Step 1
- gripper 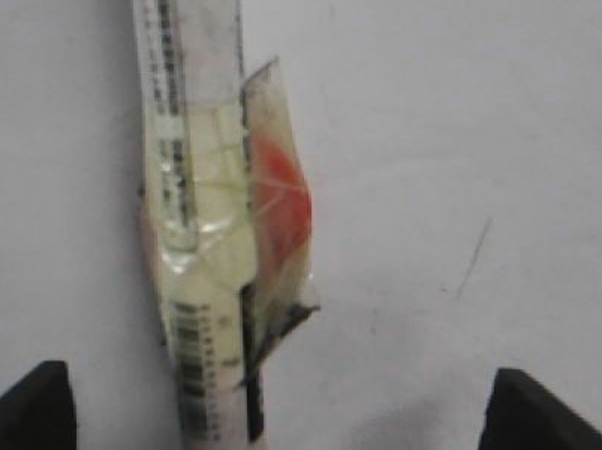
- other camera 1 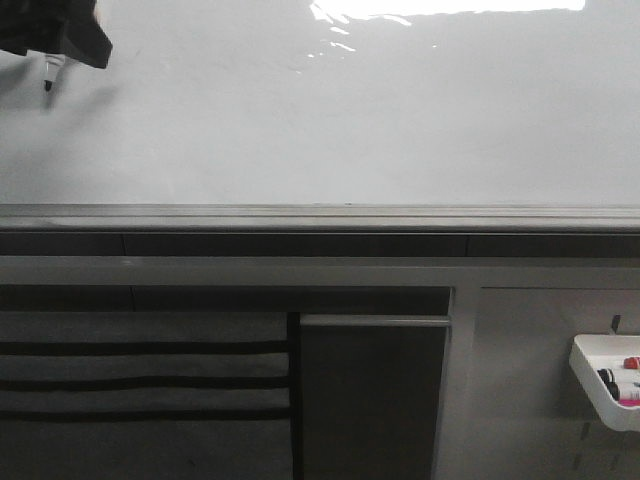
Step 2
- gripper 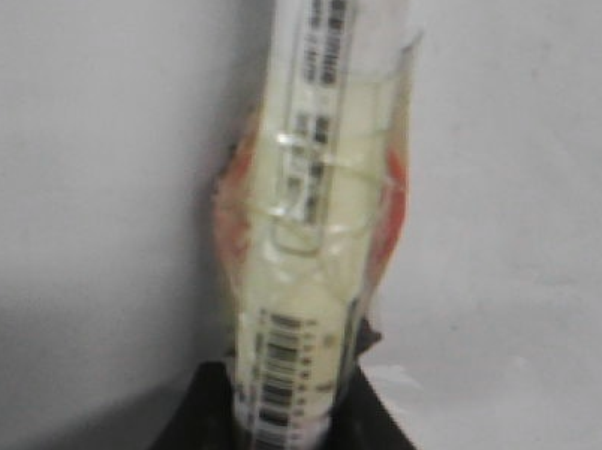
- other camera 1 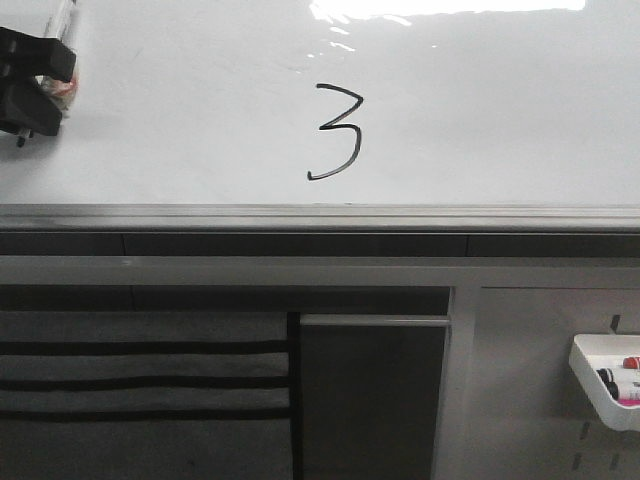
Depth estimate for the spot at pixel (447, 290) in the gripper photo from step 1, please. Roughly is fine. 6 in
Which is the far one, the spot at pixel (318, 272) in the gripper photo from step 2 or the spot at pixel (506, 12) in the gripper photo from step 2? the spot at pixel (506, 12) in the gripper photo from step 2
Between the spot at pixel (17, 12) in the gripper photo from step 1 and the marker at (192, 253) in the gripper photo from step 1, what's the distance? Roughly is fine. 2 in
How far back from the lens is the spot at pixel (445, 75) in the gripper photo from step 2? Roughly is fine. 4 in
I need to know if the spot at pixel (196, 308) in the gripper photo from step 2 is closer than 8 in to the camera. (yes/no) yes
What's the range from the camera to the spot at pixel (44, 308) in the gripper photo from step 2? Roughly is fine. 5 in
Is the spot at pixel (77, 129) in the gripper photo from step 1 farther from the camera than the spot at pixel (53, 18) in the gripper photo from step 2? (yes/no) yes
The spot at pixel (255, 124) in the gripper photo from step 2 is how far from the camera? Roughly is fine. 4 in
